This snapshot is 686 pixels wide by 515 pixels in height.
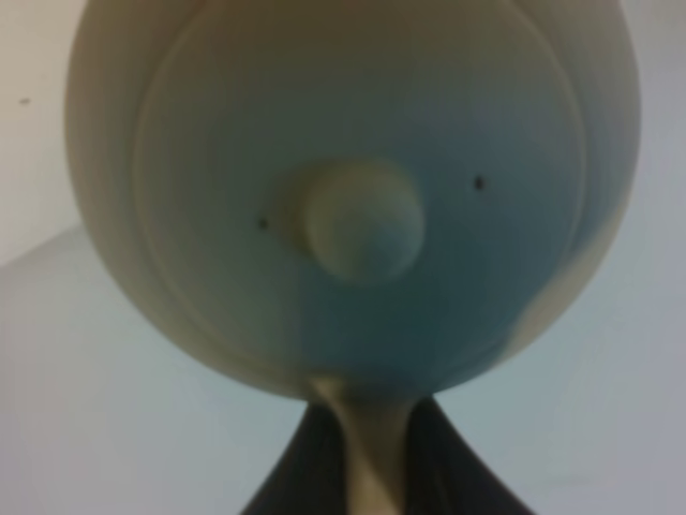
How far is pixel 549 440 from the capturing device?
40.8cm

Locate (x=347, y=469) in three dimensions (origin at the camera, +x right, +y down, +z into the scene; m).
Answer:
(0.000, 0.034, 0.105)

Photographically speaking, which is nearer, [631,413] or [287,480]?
[287,480]

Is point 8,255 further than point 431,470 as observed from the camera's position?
Yes

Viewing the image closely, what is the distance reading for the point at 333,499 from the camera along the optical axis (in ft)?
0.29

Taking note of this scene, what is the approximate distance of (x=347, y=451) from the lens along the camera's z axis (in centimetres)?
10.5

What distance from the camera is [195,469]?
447 millimetres

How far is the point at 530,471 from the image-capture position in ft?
1.38

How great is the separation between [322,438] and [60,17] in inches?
8.22

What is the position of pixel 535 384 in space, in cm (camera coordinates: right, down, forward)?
(11.5, 7.6, 39.7)

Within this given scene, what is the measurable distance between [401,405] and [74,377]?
1.341 feet

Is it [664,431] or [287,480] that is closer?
[287,480]

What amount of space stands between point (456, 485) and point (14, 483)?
462 millimetres

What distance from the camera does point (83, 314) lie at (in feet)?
1.51

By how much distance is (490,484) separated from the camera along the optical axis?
85 millimetres

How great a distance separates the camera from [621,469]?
16.04 inches

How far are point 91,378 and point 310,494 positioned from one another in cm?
41.7

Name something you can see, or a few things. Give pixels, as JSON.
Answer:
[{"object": "brown teapot", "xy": [354, 182]}]
